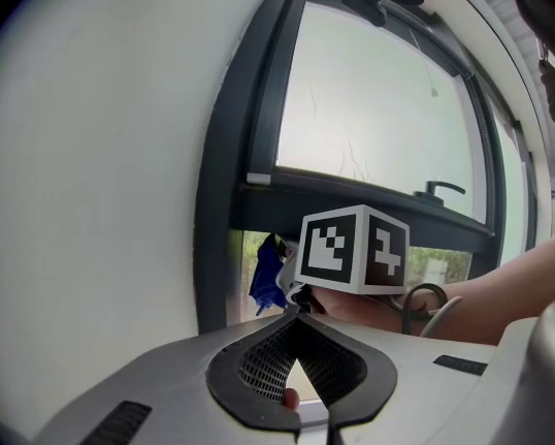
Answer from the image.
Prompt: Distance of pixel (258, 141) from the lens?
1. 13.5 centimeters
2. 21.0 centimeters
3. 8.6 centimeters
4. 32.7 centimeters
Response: 2. 21.0 centimeters

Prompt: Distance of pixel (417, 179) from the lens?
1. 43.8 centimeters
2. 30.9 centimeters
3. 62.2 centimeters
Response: 2. 30.9 centimeters

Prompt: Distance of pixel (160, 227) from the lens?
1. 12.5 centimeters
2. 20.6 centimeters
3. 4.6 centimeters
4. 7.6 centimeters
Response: 1. 12.5 centimeters

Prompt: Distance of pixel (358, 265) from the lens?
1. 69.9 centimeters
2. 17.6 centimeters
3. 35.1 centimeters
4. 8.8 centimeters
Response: 4. 8.8 centimeters

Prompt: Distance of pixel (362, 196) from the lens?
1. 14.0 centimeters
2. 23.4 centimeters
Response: 2. 23.4 centimeters

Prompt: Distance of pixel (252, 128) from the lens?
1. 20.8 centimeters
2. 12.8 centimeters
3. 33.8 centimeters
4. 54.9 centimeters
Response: 1. 20.8 centimeters

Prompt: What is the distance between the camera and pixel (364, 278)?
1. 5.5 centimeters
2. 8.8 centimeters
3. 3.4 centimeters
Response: 2. 8.8 centimeters

